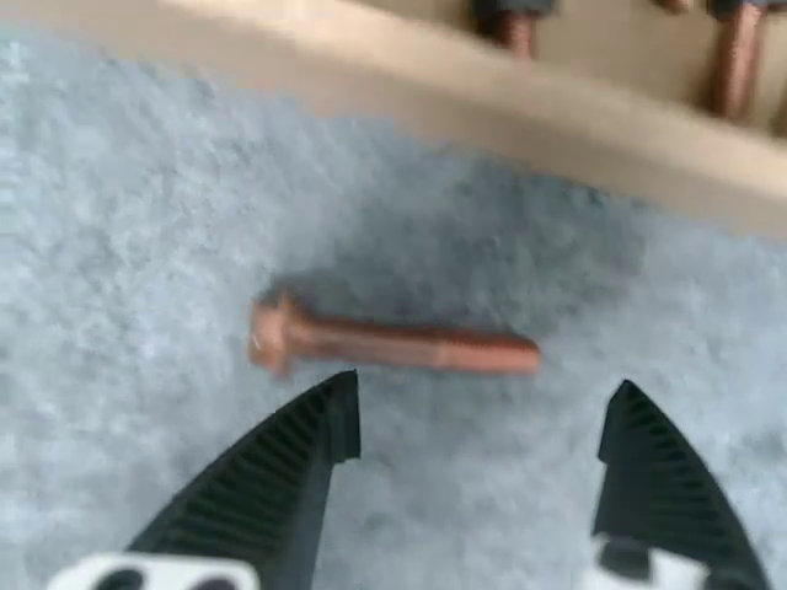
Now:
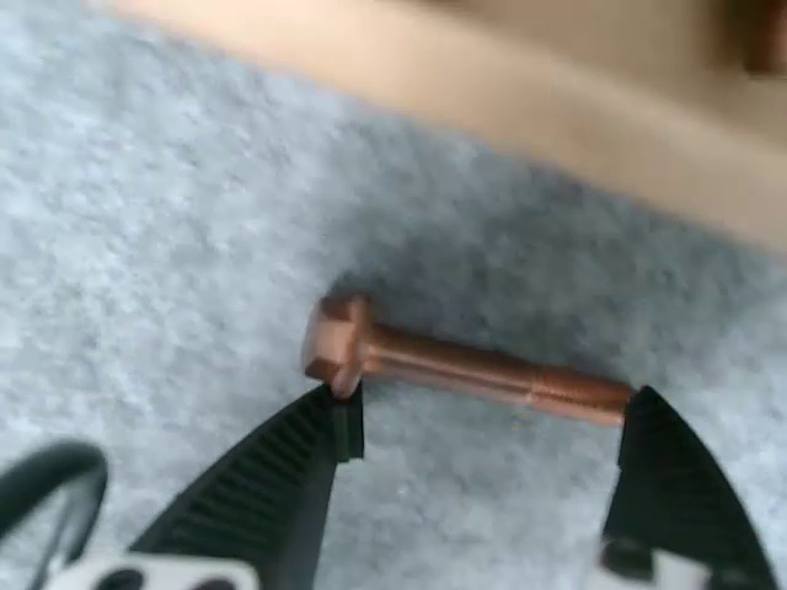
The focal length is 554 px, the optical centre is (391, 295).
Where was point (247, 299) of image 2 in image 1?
[148, 297]
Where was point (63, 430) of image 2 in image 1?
out of view
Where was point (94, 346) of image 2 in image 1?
[6, 358]
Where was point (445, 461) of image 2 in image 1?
hidden
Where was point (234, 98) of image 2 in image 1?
[127, 129]
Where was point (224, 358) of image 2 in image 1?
[130, 356]
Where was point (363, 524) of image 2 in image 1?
hidden
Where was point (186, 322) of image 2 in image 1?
[93, 325]
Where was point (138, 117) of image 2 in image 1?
[47, 148]
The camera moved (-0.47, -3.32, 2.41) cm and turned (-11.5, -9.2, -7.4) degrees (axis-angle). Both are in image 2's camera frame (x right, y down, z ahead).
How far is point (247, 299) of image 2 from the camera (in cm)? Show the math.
Match in image 1: (148, 297)
Lens distortion: small
Corrected for the turn = (148, 297) rotated by (11.5, 9.2, 7.4) degrees = (252, 162)
Disparity in y = 162 - 299 = -137 px
Pixels from centre = 162 - 295 = -133 px
Depth = (focal length * move down - pixels from centre * move ahead) / disparity = (554 * (-3.32) - (-133) * 2.41) / (-137) = (-1839.28 - (-320.53)) / (-137) = -1518.75 / (-137) = 11.1 cm
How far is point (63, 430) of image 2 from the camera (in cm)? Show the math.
Match in image 1: out of view, so can't triangulate
Depth ≈ 12.6 cm
